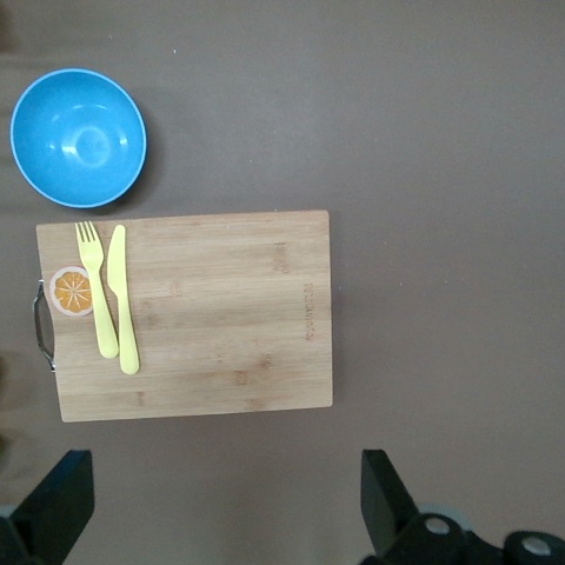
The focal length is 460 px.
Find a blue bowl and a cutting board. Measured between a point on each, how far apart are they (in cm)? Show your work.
Blue bowl: pixel (77, 126), depth ≈ 48.8 cm
Cutting board: pixel (231, 288), depth ≈ 52.8 cm
Gap in the image plane ≈ 24.0 cm
Depth gap = 52.8 - 48.8 = 4.0 cm
Straight-line distance = √(gap in the image plane² + depth gap²) = √(24.0² + 4.0²) = 24.3 cm
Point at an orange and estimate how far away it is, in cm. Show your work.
Location: (68, 285)
Opposite edges: (70, 266), (70, 314)
Apparent span = 314 - 266 = 48 px
Actual span ≈ 5.5 cm
Depth = focal length × actual span / apparent span = 460 × 5.5 / 48 = 52.7 cm
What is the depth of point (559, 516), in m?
0.612
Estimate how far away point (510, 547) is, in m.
0.097
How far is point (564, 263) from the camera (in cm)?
55.4
